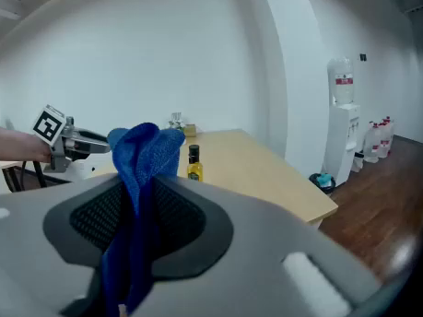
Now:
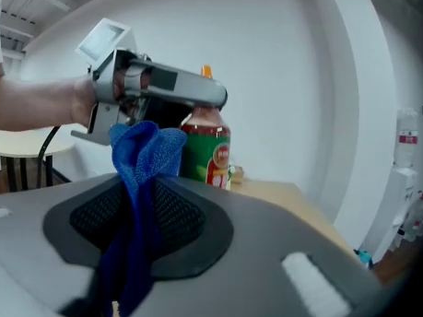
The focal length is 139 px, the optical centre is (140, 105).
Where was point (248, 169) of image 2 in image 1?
[199, 124]
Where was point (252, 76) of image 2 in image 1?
[186, 52]
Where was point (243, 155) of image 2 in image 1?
[193, 114]
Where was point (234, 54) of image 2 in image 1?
[170, 38]
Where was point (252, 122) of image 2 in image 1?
[192, 87]
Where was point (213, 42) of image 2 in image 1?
[152, 31]
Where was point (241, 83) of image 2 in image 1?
[179, 60]
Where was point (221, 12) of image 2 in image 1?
[156, 4]
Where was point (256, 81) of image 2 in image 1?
[190, 56]
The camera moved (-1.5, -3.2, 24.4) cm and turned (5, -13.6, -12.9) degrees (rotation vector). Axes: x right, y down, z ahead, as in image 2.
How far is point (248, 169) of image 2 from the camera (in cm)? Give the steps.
Same point in image 1: (199, 124)
Lens distortion: too large to triangulate
Estimated depth ≈ 75.4 cm
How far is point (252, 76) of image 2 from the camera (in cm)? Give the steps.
Same point in image 1: (186, 52)
Lens distortion: too large to triangulate
Estimated depth ≈ 78.6 cm
